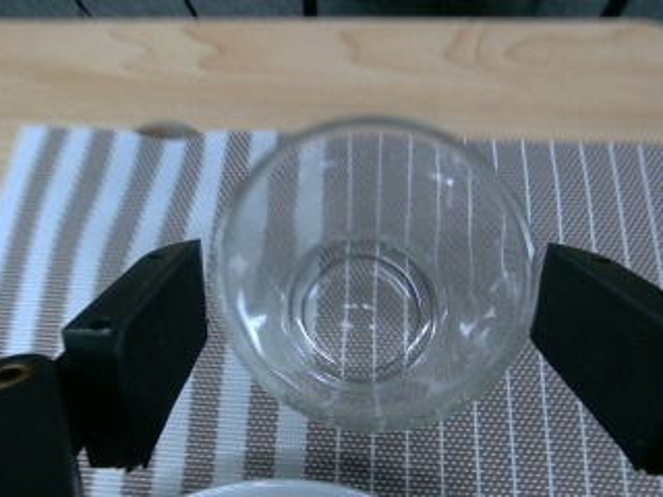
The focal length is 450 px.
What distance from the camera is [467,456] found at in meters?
0.165

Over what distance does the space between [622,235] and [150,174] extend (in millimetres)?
207

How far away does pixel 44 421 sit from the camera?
0.055 metres

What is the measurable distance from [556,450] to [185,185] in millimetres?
183

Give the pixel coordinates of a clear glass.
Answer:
(373, 280)

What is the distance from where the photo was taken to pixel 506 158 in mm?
201

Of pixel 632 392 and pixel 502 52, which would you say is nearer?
pixel 632 392

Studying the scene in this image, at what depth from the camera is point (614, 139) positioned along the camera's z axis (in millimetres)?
203

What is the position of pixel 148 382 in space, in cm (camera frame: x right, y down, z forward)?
(-3.1, 2.2, 7.4)

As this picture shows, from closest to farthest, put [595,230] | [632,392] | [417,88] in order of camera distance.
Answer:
[632,392]
[595,230]
[417,88]

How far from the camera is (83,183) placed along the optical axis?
0.668ft

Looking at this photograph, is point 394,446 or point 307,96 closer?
point 394,446

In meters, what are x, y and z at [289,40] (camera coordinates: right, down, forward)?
(-0.021, -0.104, 0.224)

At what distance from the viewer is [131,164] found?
206mm

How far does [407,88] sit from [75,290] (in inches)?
6.86

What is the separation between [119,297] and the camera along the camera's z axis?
2.94 inches

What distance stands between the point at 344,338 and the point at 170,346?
0.287 feet

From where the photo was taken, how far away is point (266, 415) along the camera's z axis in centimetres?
17.1
